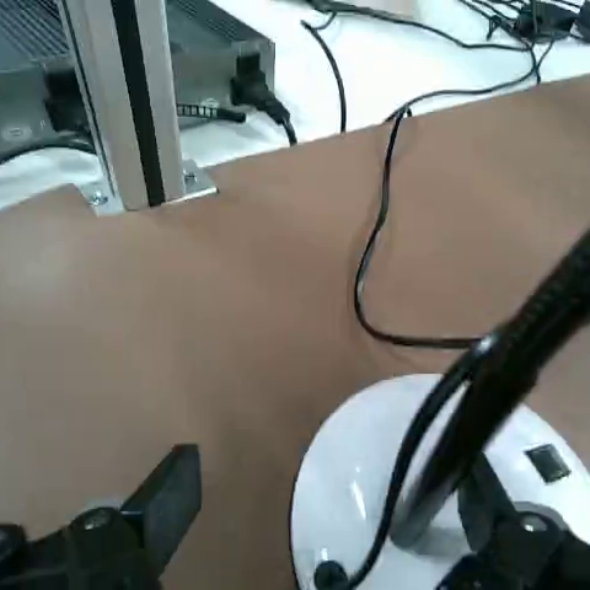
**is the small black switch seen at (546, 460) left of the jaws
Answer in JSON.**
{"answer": false}

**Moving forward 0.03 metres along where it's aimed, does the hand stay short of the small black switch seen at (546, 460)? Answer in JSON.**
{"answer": true}

